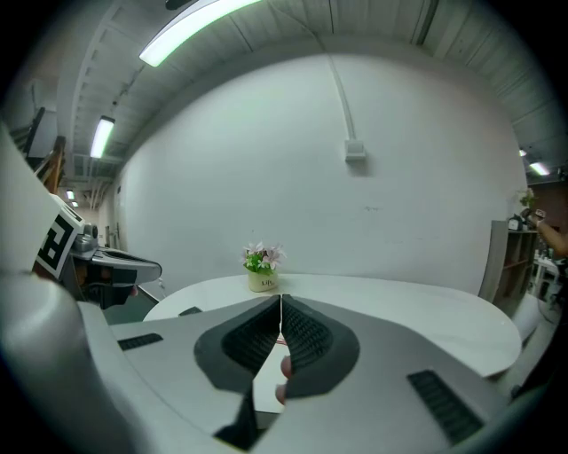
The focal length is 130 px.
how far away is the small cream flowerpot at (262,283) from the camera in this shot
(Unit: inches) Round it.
The depth is 19 in.

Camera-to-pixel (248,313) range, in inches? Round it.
Approximately 3 in.

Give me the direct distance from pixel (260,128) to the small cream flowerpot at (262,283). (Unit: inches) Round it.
Looks like 31 in.

